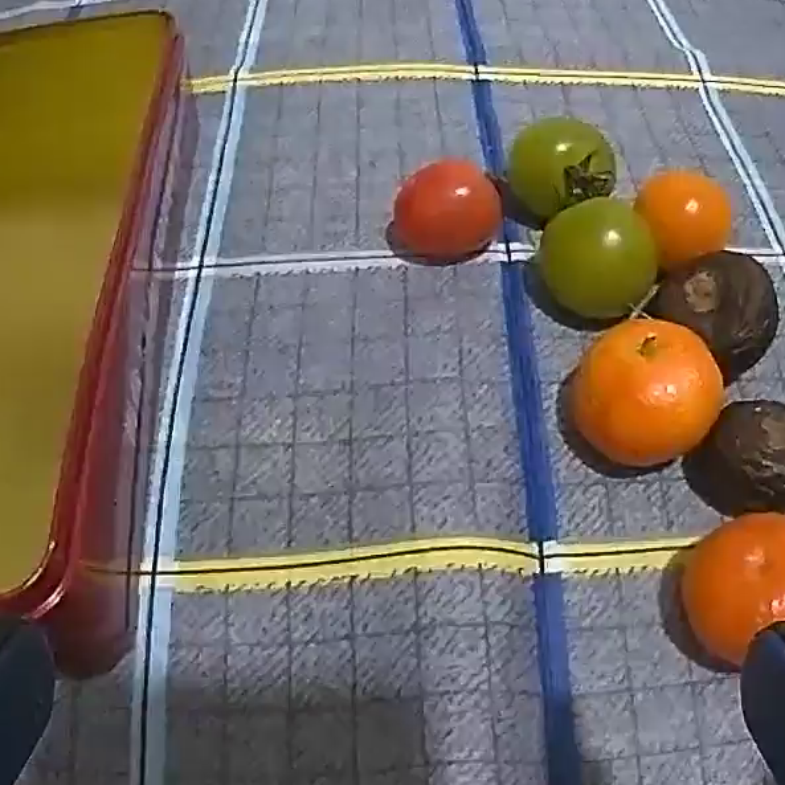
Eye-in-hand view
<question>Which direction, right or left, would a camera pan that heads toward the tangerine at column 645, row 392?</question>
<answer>right</answer>
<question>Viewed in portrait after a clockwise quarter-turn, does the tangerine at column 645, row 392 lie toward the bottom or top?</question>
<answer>bottom</answer>
